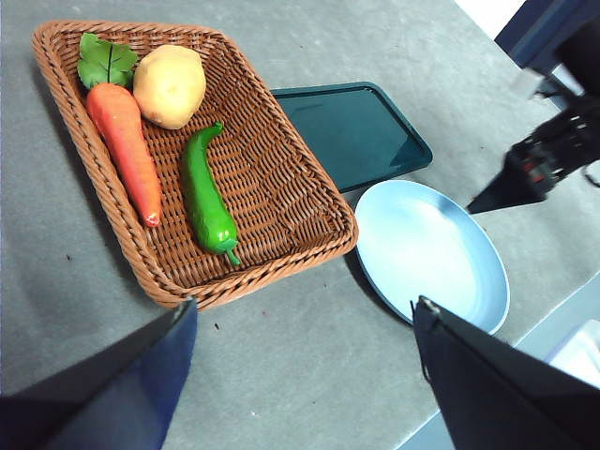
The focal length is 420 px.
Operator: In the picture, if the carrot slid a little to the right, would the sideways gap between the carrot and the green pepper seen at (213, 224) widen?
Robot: no
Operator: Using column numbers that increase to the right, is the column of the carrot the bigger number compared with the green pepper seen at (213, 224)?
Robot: no
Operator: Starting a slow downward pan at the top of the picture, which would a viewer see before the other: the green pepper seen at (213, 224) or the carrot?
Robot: the carrot
